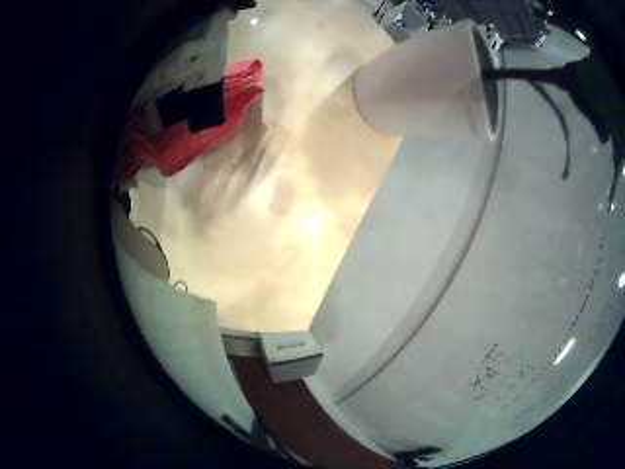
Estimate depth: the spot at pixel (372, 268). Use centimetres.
Somewhere near 78.7 cm.
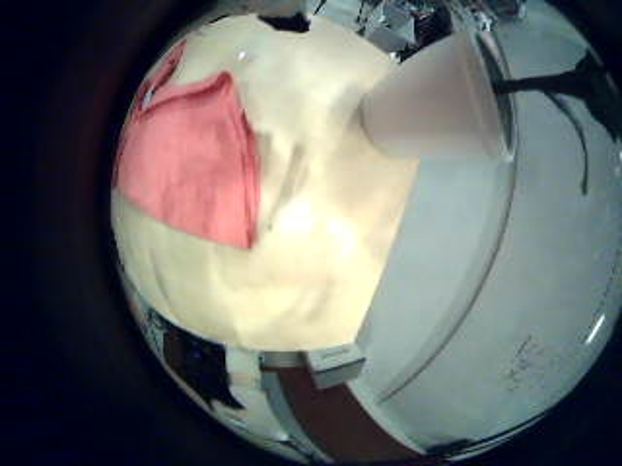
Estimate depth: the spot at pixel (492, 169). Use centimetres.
Somewhere near 53.6 cm.
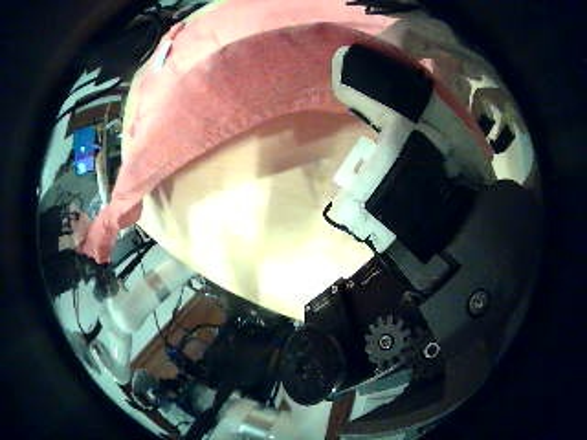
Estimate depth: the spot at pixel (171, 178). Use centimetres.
Somewhere near 20.7 cm.
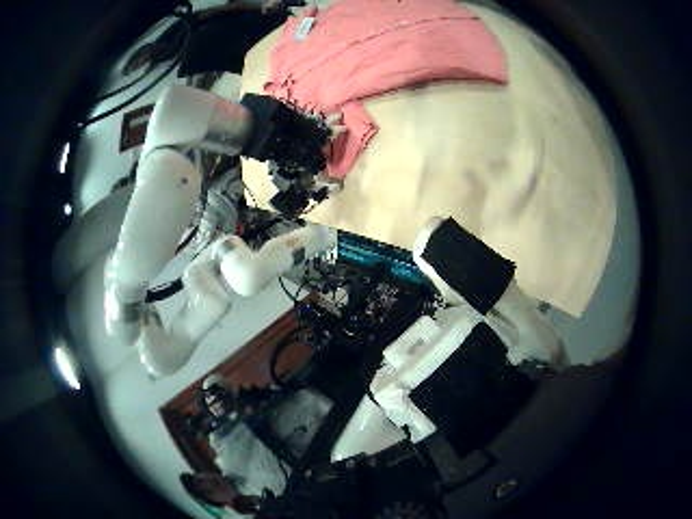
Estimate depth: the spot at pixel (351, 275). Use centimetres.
Somewhere near 56.3 cm.
